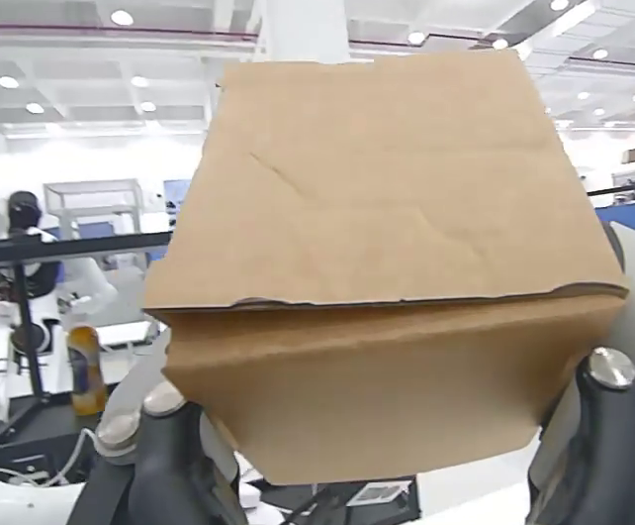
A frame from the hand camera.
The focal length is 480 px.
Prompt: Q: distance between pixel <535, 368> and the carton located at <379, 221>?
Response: 4.1cm

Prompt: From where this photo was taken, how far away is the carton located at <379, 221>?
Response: 9.2cm

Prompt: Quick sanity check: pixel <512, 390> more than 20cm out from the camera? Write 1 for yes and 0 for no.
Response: 0

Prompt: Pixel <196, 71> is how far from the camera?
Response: 548.5cm

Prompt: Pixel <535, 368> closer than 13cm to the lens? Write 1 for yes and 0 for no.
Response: 1

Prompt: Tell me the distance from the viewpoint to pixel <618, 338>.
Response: 8.2cm

